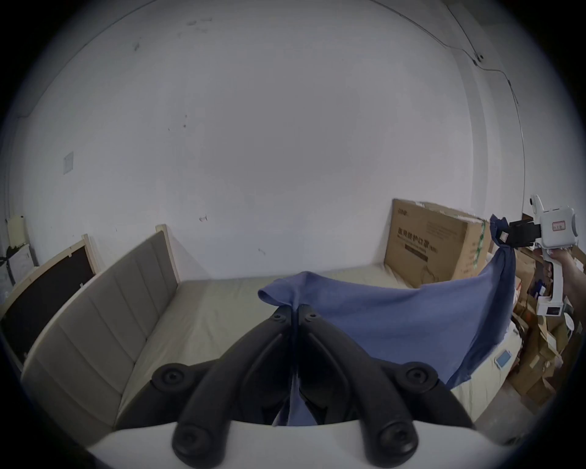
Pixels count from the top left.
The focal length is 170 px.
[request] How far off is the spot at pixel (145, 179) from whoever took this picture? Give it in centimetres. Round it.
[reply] ~76 cm
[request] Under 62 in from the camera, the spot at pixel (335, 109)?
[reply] Yes
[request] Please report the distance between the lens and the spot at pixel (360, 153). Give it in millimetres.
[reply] ~948 mm
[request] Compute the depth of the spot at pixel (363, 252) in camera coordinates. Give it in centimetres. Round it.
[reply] ~119 cm
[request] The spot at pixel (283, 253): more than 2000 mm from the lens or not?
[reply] No
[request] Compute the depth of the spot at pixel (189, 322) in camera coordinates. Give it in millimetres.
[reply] ~652 mm
